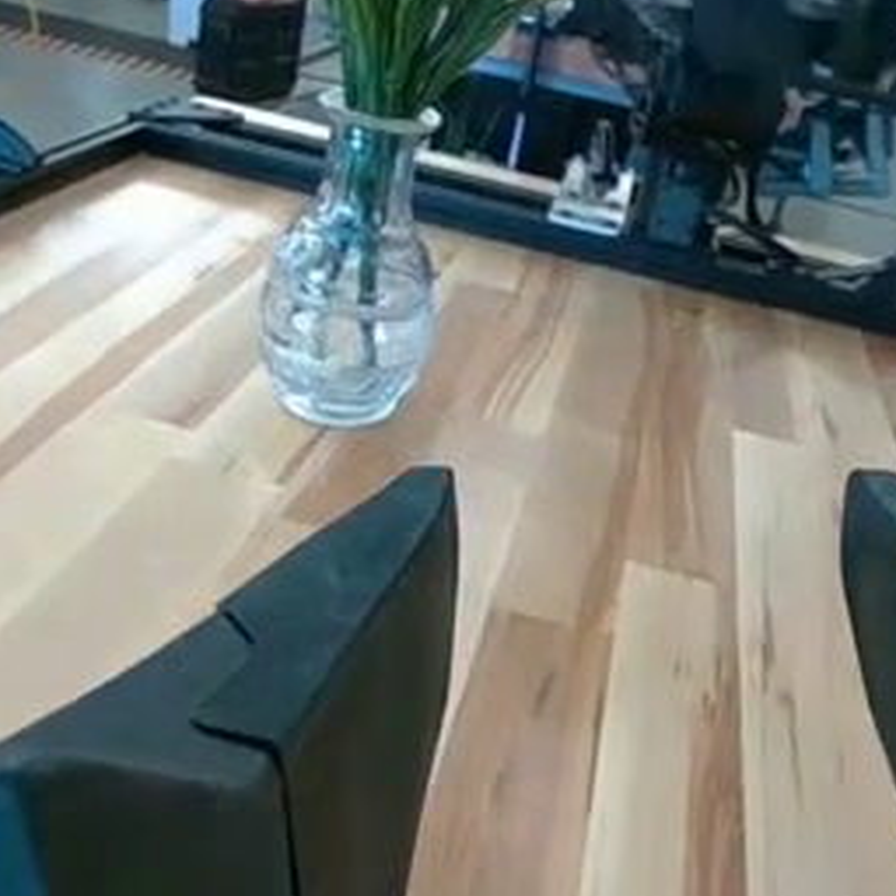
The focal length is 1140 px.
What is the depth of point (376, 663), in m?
0.073
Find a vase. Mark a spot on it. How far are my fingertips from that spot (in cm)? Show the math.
Where the fingertips would meet: at (665, 530), depth ≈ 11.0 cm
Vase: at (348, 306), depth ≈ 45.3 cm
Ahead = object depth − fingertip depth = 45.3 − 11.0 = 34.3 cm
Right of the fingertips ≈ -9.5 cm
Down from the fingertips ≈ -2.9 cm
Total distance = √(ahead² + right² + down²) = √(34.3² + (-9.5)² + (-2.9)²) = 35.7 cm
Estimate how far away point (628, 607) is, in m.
0.408
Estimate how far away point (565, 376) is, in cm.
58.3
